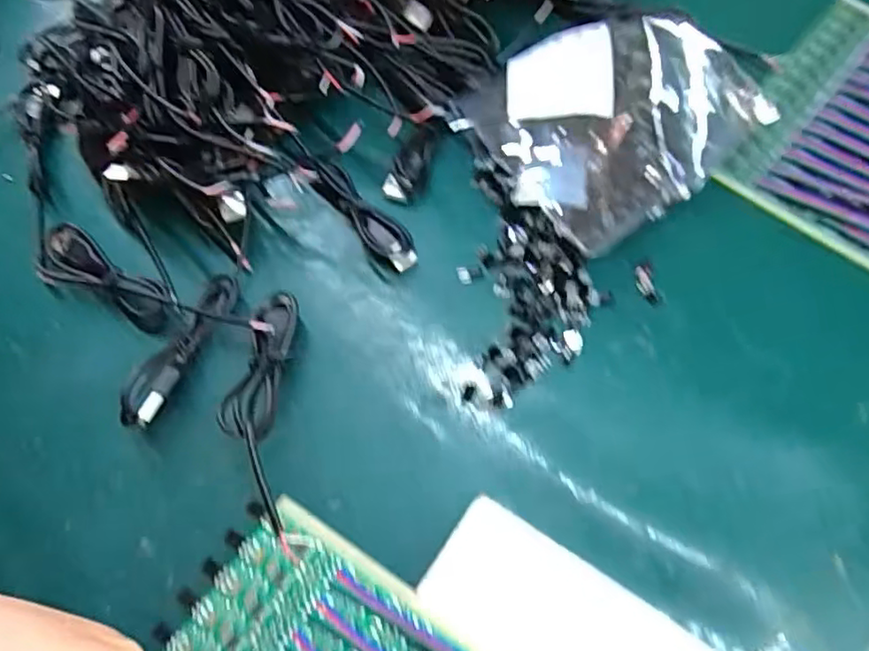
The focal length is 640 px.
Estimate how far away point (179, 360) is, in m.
0.287
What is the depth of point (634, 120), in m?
0.306
